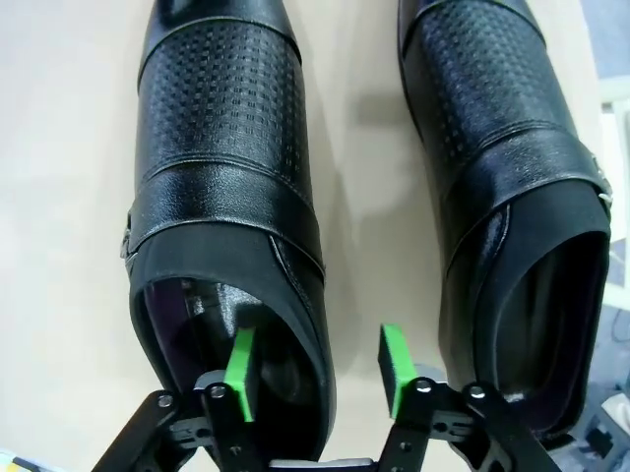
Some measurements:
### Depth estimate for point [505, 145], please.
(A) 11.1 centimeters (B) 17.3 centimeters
(A)

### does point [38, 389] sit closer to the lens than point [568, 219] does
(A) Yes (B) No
(B)

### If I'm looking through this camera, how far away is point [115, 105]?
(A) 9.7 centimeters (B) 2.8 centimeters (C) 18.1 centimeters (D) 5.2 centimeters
(C)

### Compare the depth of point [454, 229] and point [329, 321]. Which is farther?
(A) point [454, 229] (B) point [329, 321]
(B)

